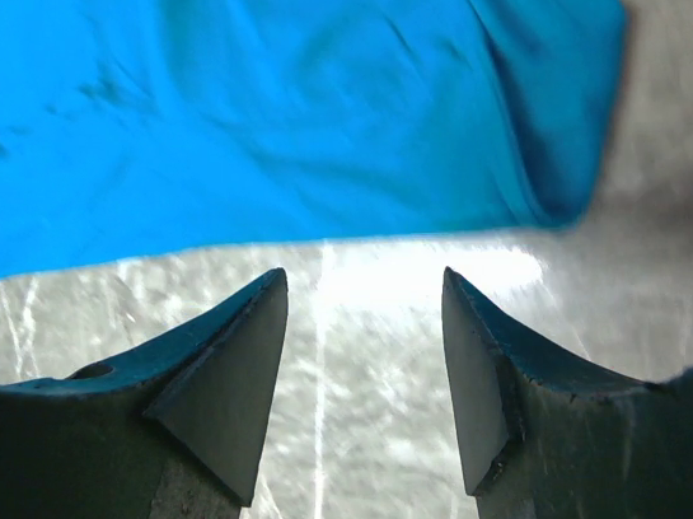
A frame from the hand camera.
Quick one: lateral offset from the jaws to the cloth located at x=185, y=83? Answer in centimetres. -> 8.8 centimetres left
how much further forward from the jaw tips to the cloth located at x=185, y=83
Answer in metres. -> 0.118 metres
